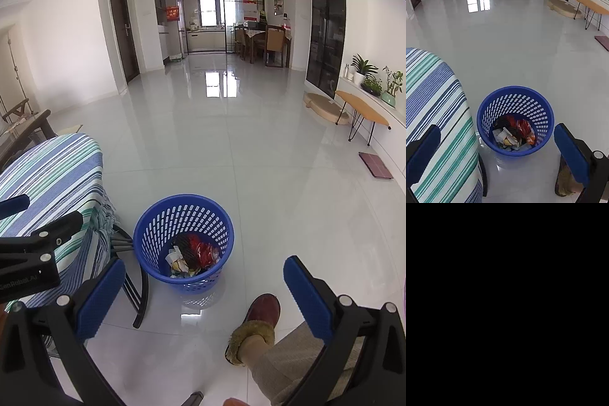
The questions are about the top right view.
- I need to know which is nearer the camera, point column 490, row 49 or the blue basket at column 515, row 95. Reply in plain English.
- Looks like the blue basket at column 515, row 95.
- 300 millimeters — is the trash at column 513, row 135 closer than that to the camera?
- no
- Out of point column 428, row 18 and point column 478, row 66, which is closer in? Reply in plain English.
- Point column 478, row 66, I think.
- If you measured from the camera, would point column 472, row 51 or point column 530, row 95 be closer? Reply in plain English.
- Point column 530, row 95 is closest.
- How much distance separates the camera from point column 445, row 135? Reply in plain English.
- Point column 445, row 135 sits about 200 millimeters away.
